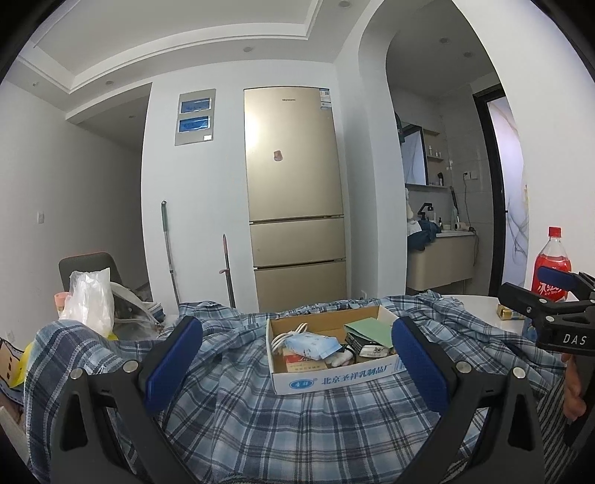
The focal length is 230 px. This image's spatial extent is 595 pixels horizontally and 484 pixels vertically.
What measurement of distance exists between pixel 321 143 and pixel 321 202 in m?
0.35

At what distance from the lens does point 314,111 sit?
45.63 inches

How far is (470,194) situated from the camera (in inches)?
66.71

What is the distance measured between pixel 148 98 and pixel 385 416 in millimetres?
2839

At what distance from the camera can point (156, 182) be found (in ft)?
4.98

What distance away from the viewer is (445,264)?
4.895ft

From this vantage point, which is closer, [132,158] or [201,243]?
[201,243]

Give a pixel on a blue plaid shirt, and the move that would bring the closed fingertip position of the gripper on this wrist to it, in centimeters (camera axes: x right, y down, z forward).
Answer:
(260,429), offset (-4.2, 17.0, 7.2)

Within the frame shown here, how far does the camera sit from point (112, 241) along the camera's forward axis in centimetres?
244.5

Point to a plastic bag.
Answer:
[90,298]

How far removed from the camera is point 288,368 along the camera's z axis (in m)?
0.29

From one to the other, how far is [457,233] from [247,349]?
1.79 metres

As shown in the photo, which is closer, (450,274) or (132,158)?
(450,274)

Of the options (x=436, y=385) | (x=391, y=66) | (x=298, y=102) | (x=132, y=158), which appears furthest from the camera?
(x=132, y=158)

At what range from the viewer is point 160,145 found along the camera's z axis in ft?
4.84

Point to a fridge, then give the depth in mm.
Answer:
(293, 186), 1201 mm

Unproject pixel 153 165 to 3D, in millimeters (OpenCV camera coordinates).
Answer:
(-1171, -691, 1492)

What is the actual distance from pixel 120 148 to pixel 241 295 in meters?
3.09

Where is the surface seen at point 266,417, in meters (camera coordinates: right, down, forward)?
(-0.038, 0.202, 0.223)

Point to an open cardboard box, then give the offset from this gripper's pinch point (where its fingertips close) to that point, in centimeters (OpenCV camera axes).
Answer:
(334, 380), offset (4.9, 13.6, 13.5)

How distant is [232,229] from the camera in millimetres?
1663
